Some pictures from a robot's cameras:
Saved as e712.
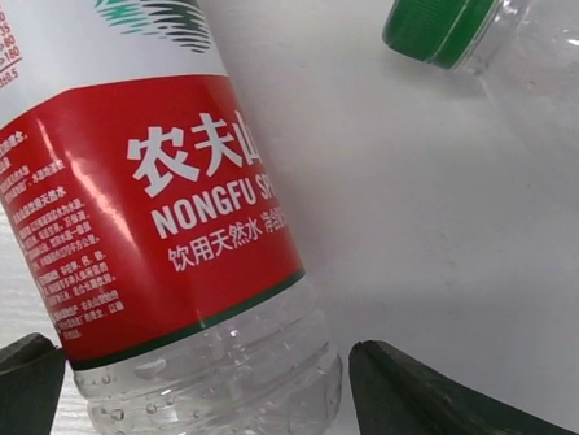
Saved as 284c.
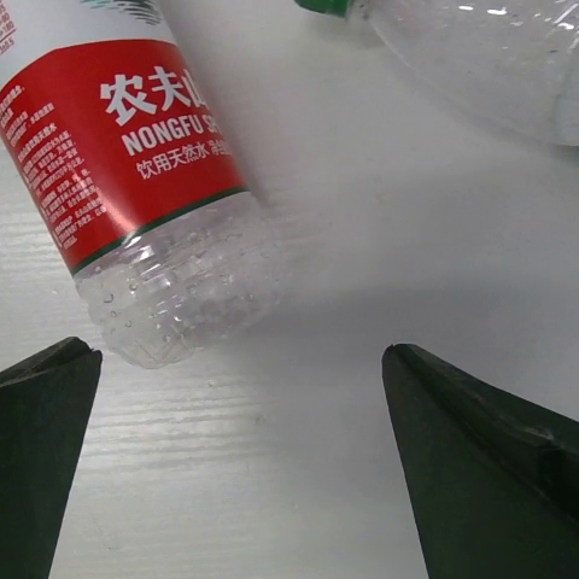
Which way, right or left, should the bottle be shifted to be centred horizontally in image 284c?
right

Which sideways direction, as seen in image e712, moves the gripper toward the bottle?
left

